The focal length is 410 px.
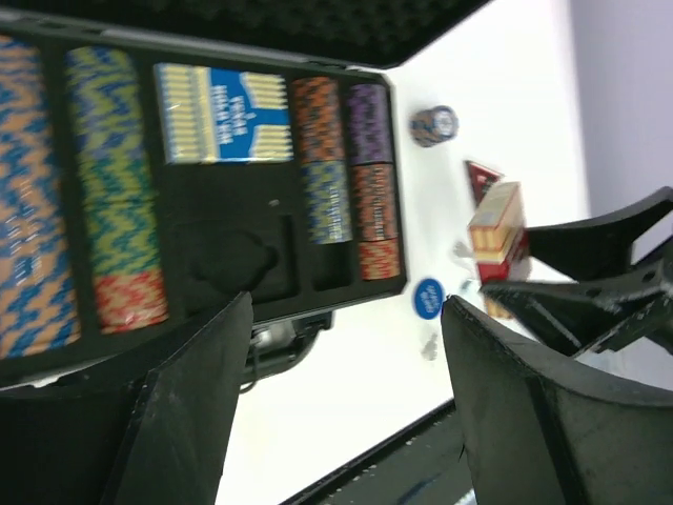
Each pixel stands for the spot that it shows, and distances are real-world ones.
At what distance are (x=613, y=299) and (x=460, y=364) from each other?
0.181m

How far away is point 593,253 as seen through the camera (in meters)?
0.329

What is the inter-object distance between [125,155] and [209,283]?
10.7 centimetres

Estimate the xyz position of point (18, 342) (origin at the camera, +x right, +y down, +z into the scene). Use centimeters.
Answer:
(-17.8, 4.9, 22.4)

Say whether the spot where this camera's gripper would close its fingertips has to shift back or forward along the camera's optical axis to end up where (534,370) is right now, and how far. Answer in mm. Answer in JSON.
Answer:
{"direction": "back", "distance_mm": 69}

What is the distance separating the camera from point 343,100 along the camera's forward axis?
353 mm

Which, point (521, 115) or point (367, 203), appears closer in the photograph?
point (367, 203)

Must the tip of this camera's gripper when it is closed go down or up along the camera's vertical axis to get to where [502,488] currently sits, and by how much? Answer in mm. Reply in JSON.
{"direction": "down", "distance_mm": 33}

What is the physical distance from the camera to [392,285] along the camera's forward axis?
390 mm

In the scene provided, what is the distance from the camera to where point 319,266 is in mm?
353

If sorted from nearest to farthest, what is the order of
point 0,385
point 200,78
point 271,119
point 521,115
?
point 0,385
point 200,78
point 271,119
point 521,115

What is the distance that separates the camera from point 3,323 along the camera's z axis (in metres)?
0.223

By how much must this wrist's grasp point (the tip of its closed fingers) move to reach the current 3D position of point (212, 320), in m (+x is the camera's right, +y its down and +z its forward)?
(-0.037, -0.001, -0.036)

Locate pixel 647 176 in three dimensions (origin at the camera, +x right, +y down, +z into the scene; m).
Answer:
(0.498, -0.126, 0.662)

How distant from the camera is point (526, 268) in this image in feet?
1.108

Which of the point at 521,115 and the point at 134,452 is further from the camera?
the point at 521,115

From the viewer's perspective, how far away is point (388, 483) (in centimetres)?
45.6

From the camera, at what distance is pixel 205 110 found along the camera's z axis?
0.282m

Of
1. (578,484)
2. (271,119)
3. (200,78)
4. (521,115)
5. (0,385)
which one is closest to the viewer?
(578,484)

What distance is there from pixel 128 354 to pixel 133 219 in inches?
7.30

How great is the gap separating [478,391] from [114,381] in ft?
0.277

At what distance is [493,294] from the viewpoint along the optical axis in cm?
31.3

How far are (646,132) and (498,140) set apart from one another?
28.9cm

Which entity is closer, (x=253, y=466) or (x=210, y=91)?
(x=210, y=91)

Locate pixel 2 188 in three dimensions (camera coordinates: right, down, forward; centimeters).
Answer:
(-18.1, -3.4, 21.7)

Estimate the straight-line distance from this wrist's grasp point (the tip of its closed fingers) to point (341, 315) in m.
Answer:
0.276
